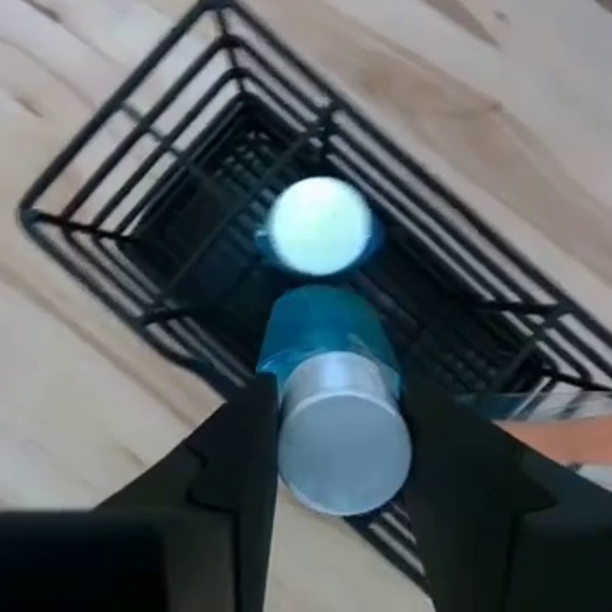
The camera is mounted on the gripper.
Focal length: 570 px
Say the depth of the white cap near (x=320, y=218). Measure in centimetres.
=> Roughly 13.0 centimetres
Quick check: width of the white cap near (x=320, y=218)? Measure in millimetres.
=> Roughly 24 millimetres
